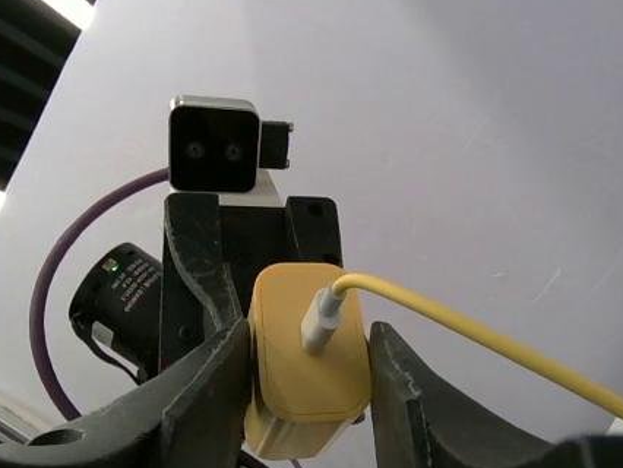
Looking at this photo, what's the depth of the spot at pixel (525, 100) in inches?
30.9 inches

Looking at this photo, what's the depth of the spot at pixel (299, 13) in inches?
33.7 inches

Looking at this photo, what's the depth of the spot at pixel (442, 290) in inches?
30.9 inches

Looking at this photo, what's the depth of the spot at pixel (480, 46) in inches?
31.6 inches

